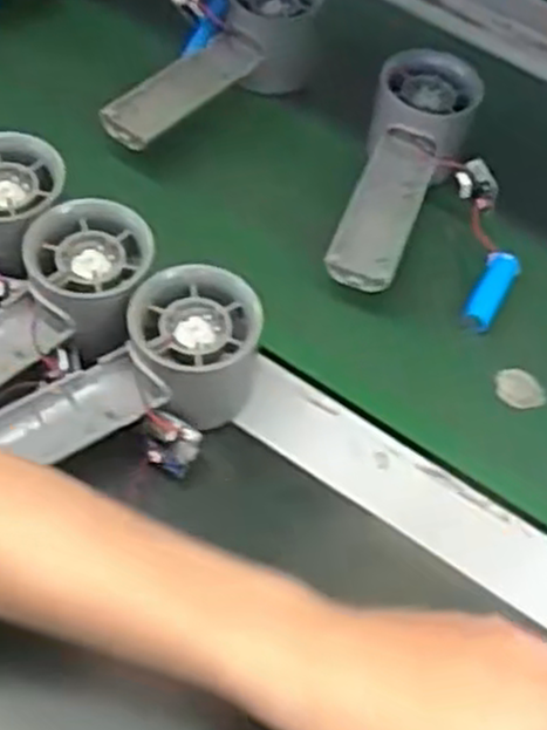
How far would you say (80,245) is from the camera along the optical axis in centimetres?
42.5

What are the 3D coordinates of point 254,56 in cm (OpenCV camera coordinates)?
(-1.1, -18.0, 54.3)

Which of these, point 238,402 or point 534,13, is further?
point 534,13

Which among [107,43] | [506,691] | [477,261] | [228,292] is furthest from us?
[107,43]

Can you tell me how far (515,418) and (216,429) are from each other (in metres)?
0.15

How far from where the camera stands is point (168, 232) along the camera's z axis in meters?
0.50

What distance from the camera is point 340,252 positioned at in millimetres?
475

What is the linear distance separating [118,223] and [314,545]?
17.4cm

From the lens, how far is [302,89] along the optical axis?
0.57 meters

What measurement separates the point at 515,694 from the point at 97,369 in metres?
0.22

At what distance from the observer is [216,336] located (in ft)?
1.34

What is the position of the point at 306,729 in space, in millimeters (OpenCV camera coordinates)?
(11, 122, 305)

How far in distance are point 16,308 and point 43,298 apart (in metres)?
0.02

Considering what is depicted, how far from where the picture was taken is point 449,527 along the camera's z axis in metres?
0.41

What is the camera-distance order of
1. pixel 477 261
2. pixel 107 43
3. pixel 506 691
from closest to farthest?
pixel 506 691
pixel 477 261
pixel 107 43

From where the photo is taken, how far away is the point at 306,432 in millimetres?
436

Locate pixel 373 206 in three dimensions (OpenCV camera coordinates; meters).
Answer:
(0.054, -0.085, 0.498)

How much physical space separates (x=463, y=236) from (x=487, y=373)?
8.8 cm

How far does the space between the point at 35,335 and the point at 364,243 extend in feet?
0.57

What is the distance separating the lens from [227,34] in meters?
0.54

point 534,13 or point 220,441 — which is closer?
point 220,441

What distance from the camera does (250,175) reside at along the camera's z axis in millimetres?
533
